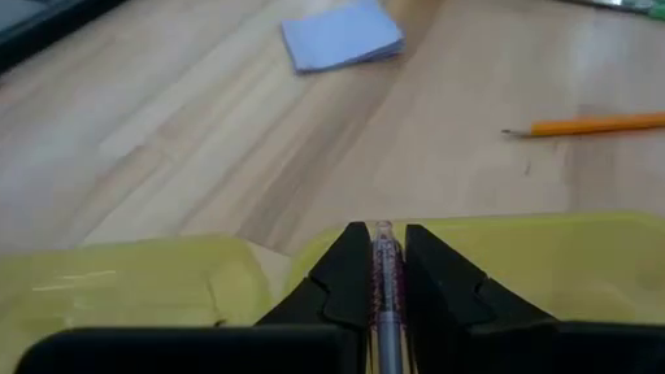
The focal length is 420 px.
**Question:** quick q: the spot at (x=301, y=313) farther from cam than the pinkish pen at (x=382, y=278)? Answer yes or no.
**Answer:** no

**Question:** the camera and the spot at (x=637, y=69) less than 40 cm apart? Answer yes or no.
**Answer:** yes

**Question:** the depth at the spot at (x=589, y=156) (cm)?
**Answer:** Looks like 21.7 cm.

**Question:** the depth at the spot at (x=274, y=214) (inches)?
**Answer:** 8.0 in.

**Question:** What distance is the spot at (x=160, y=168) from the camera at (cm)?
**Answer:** Depth: 23.1 cm.

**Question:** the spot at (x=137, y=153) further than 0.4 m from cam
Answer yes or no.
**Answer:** no

